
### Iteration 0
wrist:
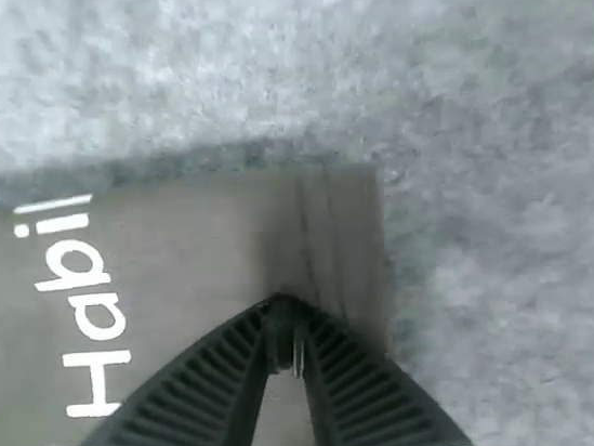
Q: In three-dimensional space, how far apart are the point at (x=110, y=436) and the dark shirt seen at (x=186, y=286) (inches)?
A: 2.1 inches
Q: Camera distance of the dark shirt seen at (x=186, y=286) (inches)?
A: 5.2 inches

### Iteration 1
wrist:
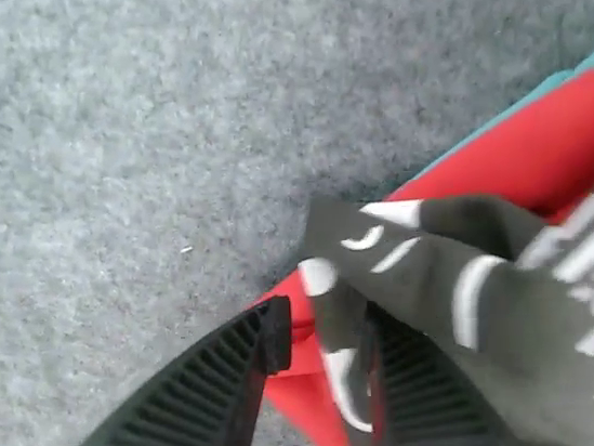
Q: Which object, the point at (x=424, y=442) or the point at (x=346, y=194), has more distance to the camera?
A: The point at (x=346, y=194)
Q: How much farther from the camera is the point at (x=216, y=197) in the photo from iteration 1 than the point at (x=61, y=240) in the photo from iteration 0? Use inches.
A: 1.0 inches
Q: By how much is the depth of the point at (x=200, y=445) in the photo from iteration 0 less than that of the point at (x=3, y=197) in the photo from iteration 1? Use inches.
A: 2.8 inches
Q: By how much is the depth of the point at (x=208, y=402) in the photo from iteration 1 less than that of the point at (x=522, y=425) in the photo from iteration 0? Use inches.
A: 2.1 inches
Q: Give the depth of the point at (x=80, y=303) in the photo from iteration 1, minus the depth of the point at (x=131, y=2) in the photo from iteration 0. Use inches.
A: 1.8 inches
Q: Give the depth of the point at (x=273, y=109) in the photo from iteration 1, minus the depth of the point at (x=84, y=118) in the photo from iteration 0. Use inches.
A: 0.8 inches
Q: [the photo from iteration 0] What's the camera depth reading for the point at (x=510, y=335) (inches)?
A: 5.4 inches
